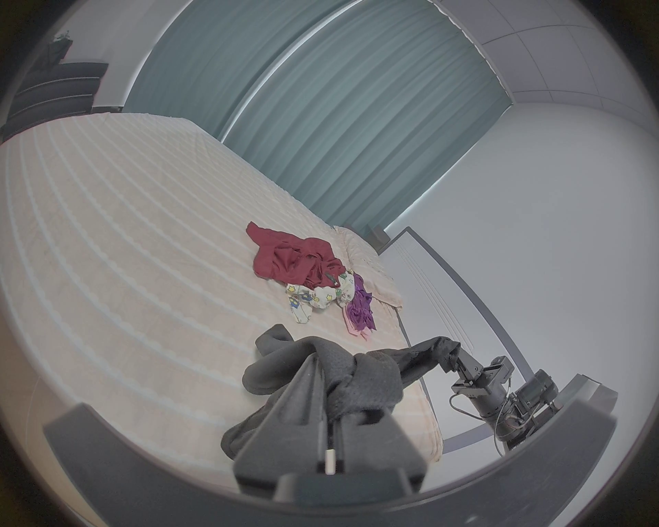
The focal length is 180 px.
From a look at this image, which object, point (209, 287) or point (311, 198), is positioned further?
point (311, 198)

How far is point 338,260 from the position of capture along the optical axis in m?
0.709

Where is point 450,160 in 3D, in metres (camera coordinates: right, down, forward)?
(1.222, -1.039, 1.419)

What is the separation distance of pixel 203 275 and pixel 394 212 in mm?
1775

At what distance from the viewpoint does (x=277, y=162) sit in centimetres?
143.8

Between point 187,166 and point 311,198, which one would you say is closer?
point 187,166

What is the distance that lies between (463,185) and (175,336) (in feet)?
6.134

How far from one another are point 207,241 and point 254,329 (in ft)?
0.921

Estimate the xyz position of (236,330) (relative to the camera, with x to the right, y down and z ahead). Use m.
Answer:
(-0.200, 0.145, 0.346)

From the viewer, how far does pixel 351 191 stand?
5.304ft

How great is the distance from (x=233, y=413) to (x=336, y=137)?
1.759 metres

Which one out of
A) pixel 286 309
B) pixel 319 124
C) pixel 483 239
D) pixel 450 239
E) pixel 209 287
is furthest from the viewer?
pixel 319 124

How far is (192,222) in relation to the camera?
0.438 m

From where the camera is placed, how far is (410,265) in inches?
47.47

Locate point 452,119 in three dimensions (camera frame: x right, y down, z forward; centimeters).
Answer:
(117.7, -137.3, 118.8)

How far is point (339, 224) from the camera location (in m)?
1.804

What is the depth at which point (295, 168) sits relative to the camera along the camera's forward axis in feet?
4.844

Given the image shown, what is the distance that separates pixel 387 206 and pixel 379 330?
52.20 inches

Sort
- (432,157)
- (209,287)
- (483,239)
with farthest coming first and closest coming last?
(432,157)
(483,239)
(209,287)

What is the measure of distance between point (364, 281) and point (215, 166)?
100.0 cm

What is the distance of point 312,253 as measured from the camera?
0.705 m

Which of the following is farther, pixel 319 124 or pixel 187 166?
pixel 319 124

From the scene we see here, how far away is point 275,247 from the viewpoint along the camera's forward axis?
577 millimetres
